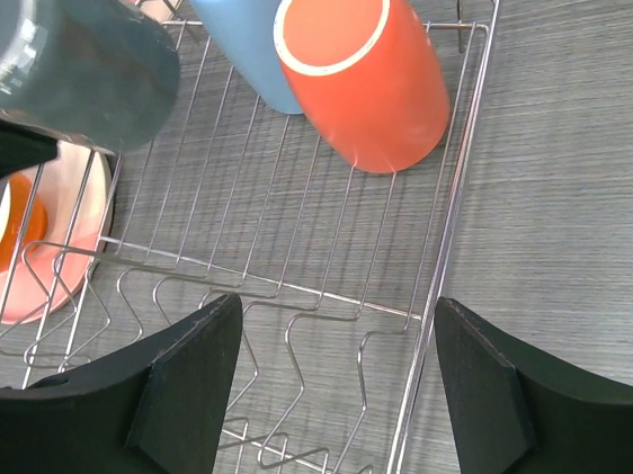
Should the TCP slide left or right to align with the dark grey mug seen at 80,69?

Left.

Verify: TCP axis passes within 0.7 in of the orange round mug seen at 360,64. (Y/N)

N.

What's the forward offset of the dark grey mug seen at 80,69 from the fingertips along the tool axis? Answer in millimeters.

About 113 mm.

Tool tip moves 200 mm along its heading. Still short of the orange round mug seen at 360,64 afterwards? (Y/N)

N.

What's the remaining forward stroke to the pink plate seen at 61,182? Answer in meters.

About 0.239 m.

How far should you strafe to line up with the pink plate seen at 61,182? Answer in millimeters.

270 mm to the left.

